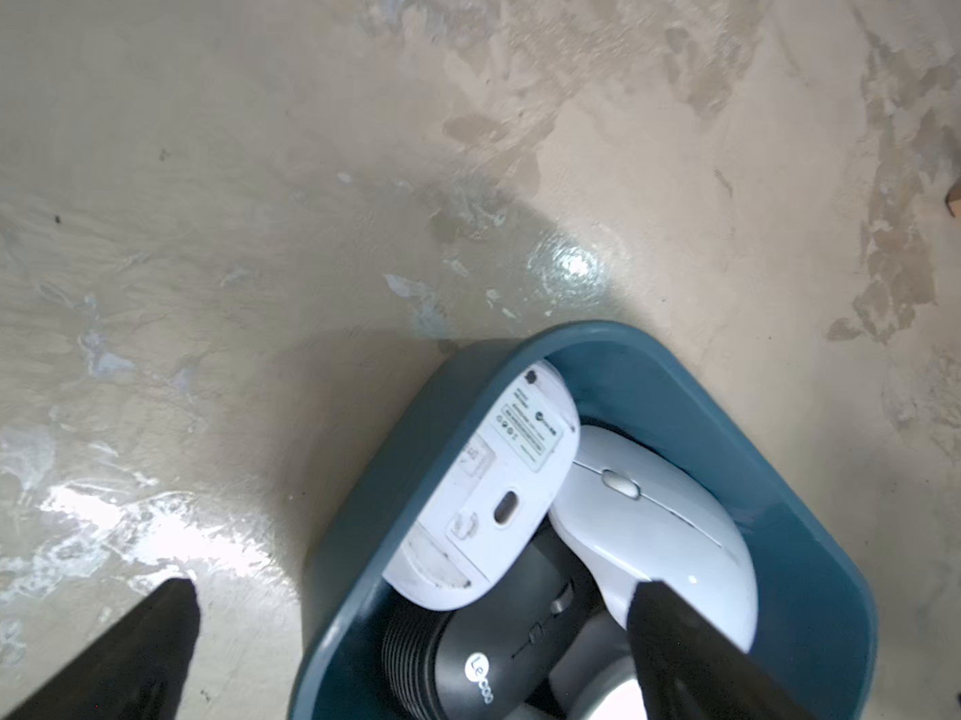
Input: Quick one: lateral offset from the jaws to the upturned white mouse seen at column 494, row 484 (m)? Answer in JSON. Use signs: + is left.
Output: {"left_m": -0.026}
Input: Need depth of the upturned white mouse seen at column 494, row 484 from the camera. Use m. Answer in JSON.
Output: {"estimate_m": 0.162}
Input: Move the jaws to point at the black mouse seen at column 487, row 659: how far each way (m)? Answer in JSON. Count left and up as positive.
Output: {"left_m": -0.026, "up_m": -0.087}
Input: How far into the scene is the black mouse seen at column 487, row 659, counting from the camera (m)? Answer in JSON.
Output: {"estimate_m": 0.170}
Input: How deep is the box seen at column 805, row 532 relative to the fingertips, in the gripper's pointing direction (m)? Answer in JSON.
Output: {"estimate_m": 0.066}
